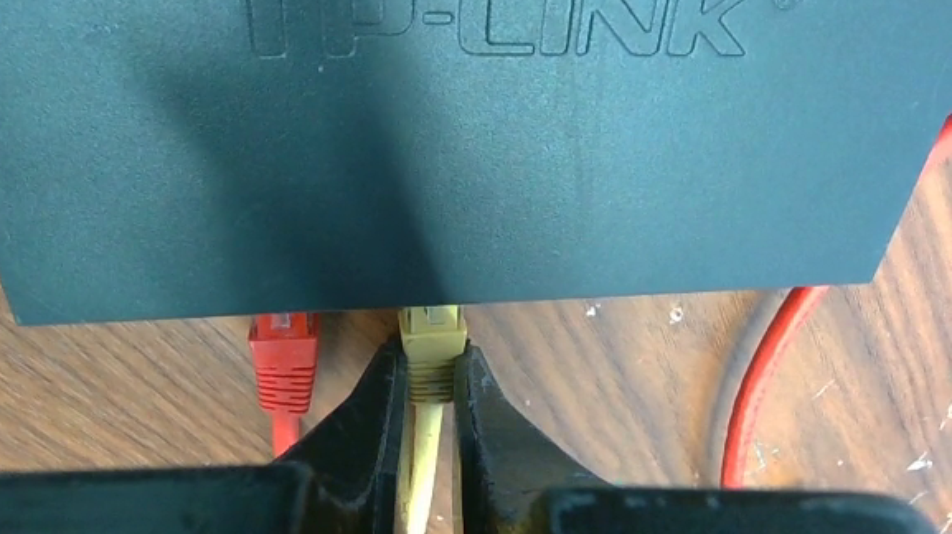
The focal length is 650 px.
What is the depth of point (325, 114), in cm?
9.2
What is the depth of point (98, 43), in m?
0.083
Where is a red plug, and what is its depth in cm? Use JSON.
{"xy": [282, 338], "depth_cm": 13.0}
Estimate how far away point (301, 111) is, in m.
0.092
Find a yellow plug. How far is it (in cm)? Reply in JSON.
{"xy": [433, 330], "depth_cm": 13.0}
